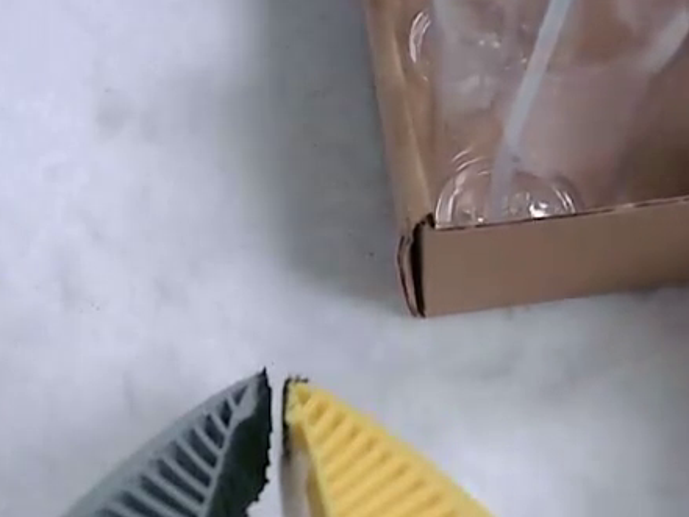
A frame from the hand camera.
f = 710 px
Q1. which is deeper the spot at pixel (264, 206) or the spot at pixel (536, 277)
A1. spot at pixel (264, 206)

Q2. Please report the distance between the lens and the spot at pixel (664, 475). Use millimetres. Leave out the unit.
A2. 152

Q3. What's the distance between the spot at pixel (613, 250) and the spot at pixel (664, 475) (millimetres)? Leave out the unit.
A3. 49

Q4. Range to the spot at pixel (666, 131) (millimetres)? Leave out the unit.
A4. 172

